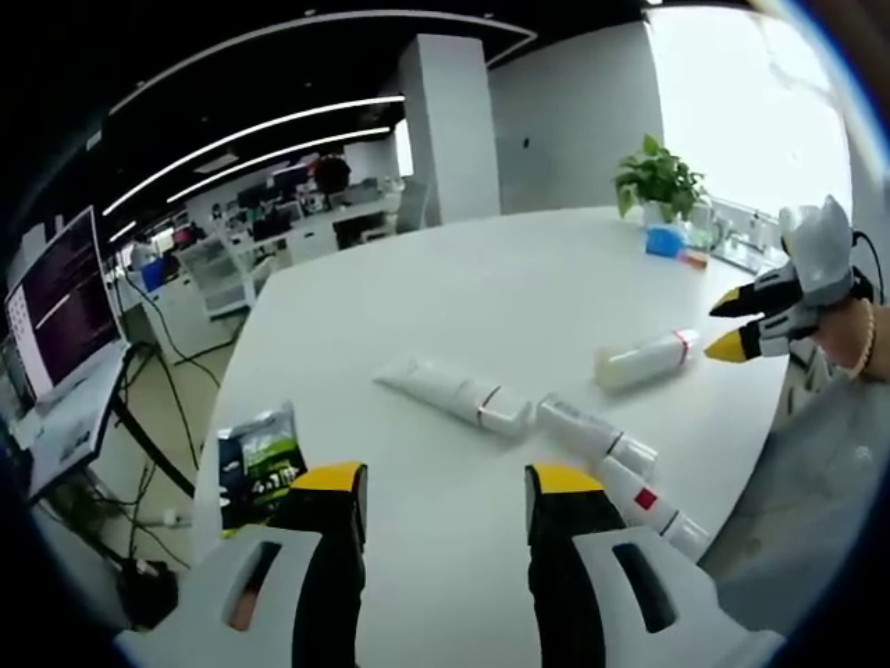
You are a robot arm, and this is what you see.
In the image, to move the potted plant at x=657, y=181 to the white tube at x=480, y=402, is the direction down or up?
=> down
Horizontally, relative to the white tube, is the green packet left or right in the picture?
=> left
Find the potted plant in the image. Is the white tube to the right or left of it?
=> left
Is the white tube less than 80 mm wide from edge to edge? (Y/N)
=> Y
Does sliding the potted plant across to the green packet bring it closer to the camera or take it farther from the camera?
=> closer
